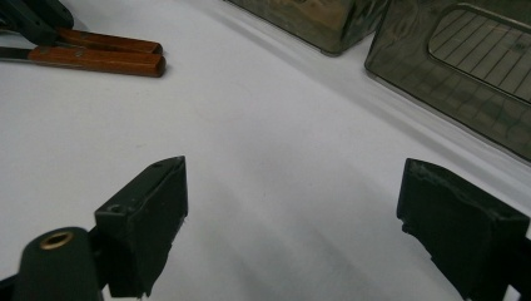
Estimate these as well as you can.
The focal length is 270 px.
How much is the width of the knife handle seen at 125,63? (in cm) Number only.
1.4
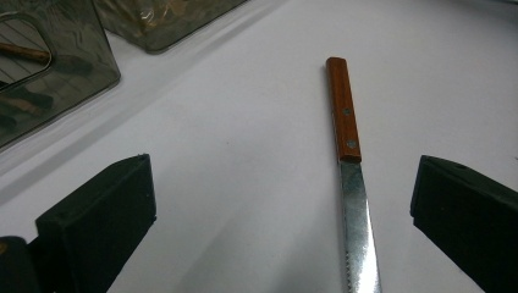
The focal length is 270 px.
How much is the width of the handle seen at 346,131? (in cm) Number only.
1.5
